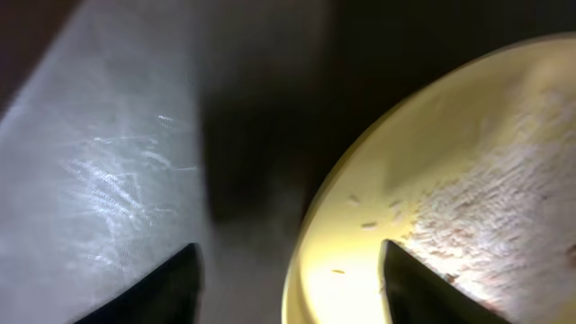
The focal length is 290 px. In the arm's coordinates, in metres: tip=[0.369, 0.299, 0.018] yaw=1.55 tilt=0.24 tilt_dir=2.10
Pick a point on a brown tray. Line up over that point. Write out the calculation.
Brown tray: at (118, 162)
Going straight down, the gripper lands at: (272, 229)
Gap right in the picture ≈ -0.052 m
Gap up in the picture ≈ 0.031 m
Picture right, in the arm's axes = (cos(yaw), sin(yaw)) = (cos(1.55), sin(1.55)) = (0.021, 1.000)
Picture up, in the arm's axes = (-sin(yaw), cos(yaw)) = (-1.000, 0.021)
Move = gap right × picture right + gap up × picture up = -0.052 × (0.021, 1.000) + 0.031 × (-1.000, 0.021) = (-0.032, -0.051) m
New position = tip + move = (0.369, 0.299) + (-0.032, -0.051) = (0.337, 0.248) m
Distance to move = √((-0.032)² + (-0.051)²) = 0.060 m
Lined up already (within 0.02 m)? 0.060 ≥ 0.02, so no
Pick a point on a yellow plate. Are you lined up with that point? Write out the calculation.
Yellow plate: at (432, 180)
Going straight down, the gripper lands at: (272, 229)
Gap right in the picture ≈ 0.052 m
Gap up in the picture ≈ 0.025 m
Picture right, in the arm's axes = (cos(yaw), sin(yaw)) = (cos(1.55), sin(1.55)) = (0.021, 1.000)
Picture up, in the arm's axes = (-sin(yaw), cos(yaw)) = (-1.000, 0.021)
Move = gap right × picture right + gap up × picture up = 0.052 × (0.021, 1.000) + 0.025 × (-1.000, 0.021) = (-0.024, 0.053) m
New position = tip + move = (0.369, 0.299) + (-0.024, 0.053) = (0.345, 0.352) m
Distance to move = √((-0.024)² + 0.053²) = 0.058 m
Lined up (within 0.02 m)? 0.058 ≥ 0.02, so no
